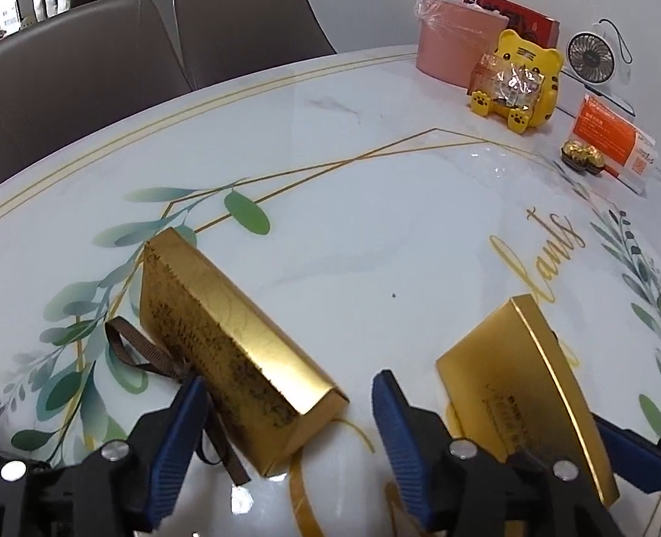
Taking depth into account, the pink container at pixel 456,40 and the yellow tiger toy at pixel 546,103 are 16 centimeters apart.
From the viewpoint of this photo, the pink container at pixel 456,40 is 43 centimeters away.
From the camera's viewpoint, the farther of the yellow tiger toy at pixel 546,103 and the white table at pixel 405,188 is the yellow tiger toy.
The z-distance from the camera to pixel 249,424 is 12 centimeters.
